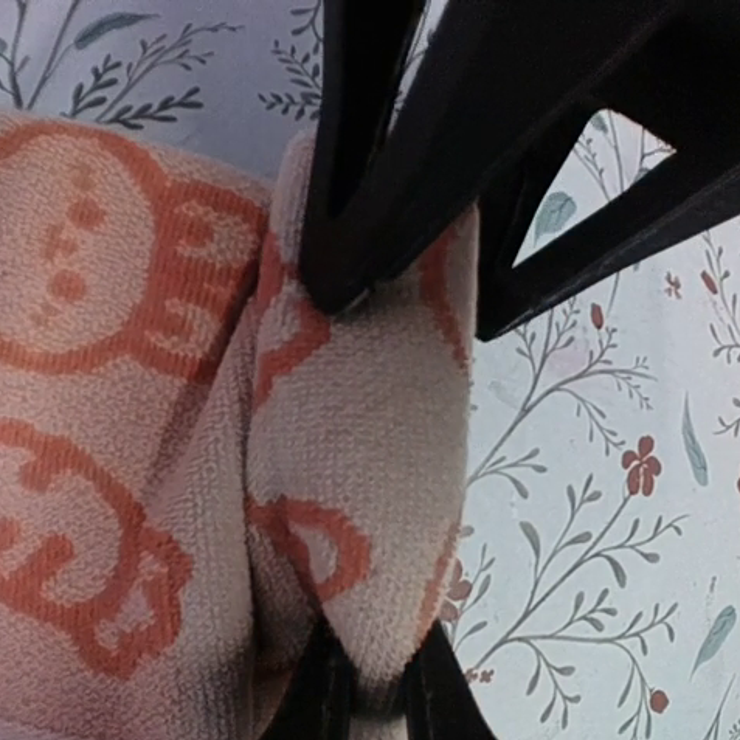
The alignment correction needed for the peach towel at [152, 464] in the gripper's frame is 4 centimeters left and 3 centimeters up.
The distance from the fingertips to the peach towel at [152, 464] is 5 centimeters.
